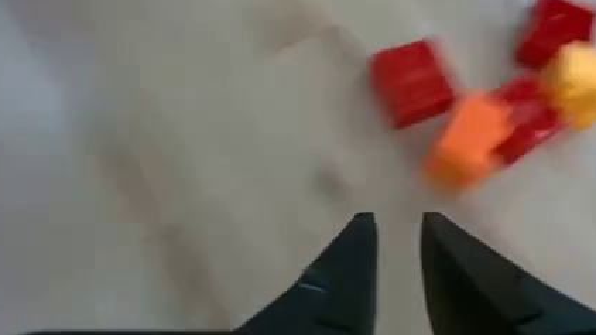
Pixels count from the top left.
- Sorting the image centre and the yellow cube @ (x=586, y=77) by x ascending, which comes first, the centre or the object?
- the centre
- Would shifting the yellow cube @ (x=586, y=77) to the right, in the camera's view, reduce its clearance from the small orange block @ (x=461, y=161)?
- no
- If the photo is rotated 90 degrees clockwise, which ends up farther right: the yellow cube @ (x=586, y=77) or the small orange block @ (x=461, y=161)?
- the yellow cube
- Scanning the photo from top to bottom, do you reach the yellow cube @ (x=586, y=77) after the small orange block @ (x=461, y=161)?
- no
